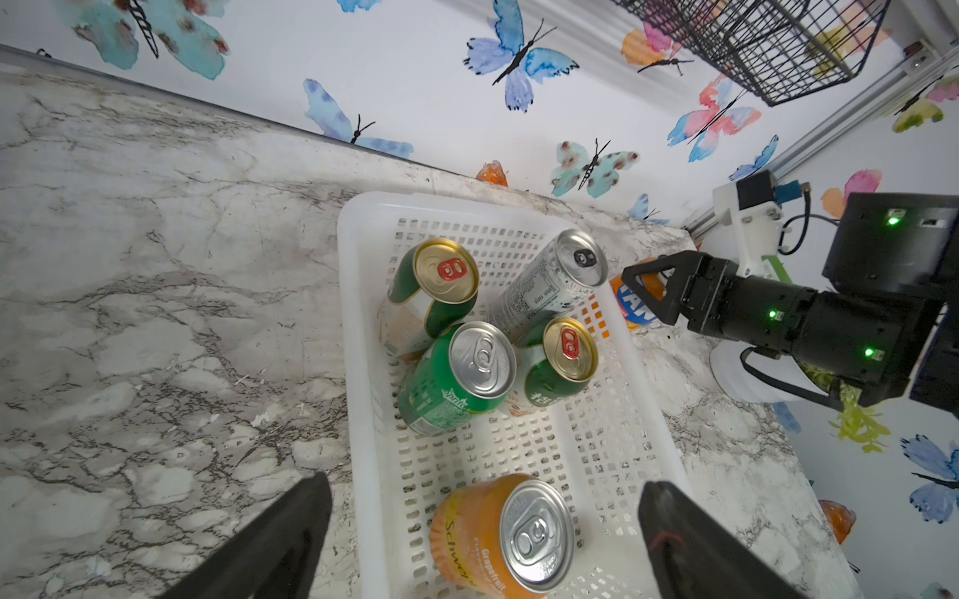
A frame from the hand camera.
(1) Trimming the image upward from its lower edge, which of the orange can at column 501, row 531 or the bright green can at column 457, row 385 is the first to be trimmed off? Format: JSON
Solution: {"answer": "the orange can"}
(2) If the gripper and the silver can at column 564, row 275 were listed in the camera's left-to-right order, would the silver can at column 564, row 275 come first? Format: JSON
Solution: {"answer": "no"}
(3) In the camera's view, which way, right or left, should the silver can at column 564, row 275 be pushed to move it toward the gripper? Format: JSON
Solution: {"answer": "left"}
